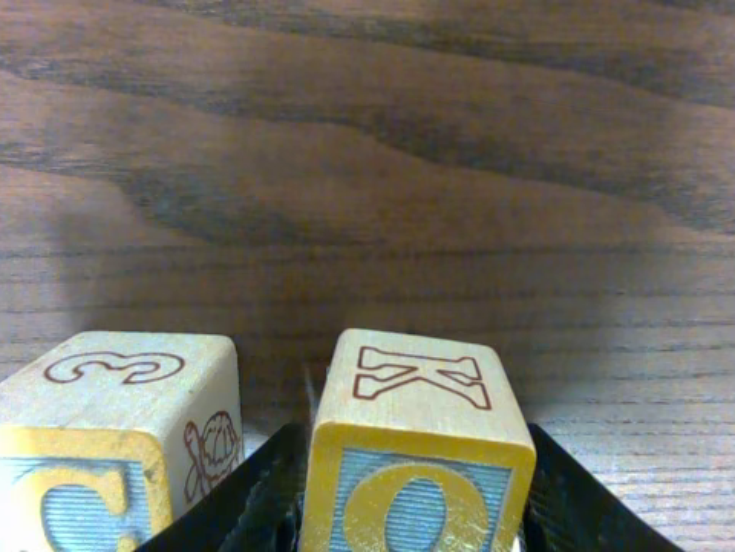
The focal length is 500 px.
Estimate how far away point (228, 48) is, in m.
0.078
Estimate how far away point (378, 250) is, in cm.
8.8
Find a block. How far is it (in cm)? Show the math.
Position in the image: (421, 462)
Edges: (313, 438), (535, 463)
Apparent span = √((535 - 313)² + (463 - 438)²) = 223 px
Actual span ≈ 3.1 cm
Distance from the camera = focal length × actual span / apparent span = 500 × 3.1 / 223 = 7.0 cm
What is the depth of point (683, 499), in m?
0.104
